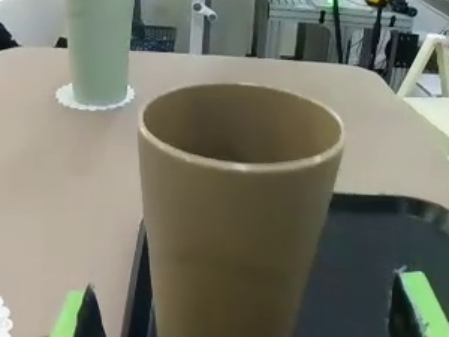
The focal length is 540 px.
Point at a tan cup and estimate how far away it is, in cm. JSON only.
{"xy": [240, 243], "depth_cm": 20.1}
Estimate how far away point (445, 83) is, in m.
1.451
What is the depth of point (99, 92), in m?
0.606
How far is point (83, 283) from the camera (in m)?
0.341
